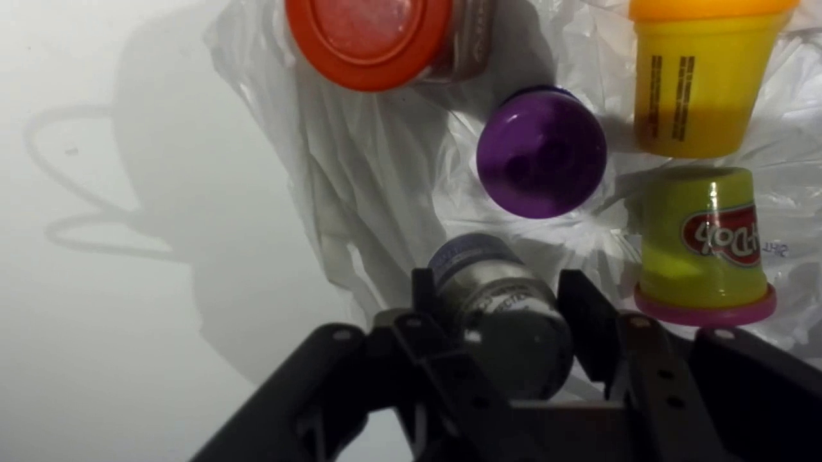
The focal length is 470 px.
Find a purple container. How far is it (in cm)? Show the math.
Position in the image: (541, 154)
Edges: (494, 201), (587, 109)
Apparent size = sqrt((587 - 494)^2 + (201 - 109)^2) = 131 px
Physical size: about 4.5 cm
Depth = focal length * physical size / apparent size = 470 * 4.5 / 131 = 16.1 cm
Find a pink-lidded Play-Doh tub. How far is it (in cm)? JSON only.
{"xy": [706, 247], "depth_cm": 18.3}
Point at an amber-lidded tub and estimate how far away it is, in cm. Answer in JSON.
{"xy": [706, 83], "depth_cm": 15.9}
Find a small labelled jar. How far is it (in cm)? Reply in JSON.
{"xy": [505, 314], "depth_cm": 13.6}
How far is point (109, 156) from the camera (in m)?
0.29
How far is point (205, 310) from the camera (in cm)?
32.0
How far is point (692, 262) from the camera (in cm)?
18.6
